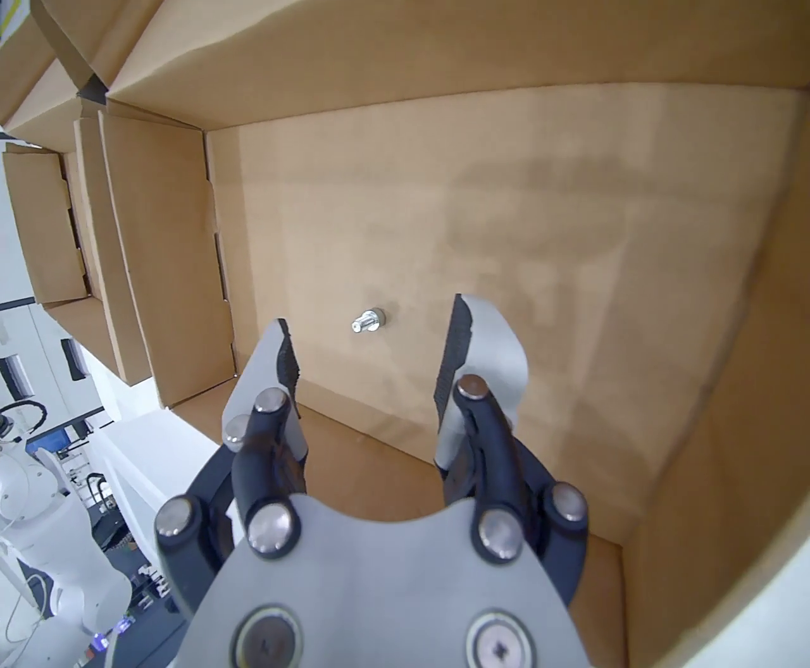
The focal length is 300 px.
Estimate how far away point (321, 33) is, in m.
0.099
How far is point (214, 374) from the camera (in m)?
0.261
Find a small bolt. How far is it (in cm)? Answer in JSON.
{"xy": [368, 322], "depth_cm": 17.2}
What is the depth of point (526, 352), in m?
0.143
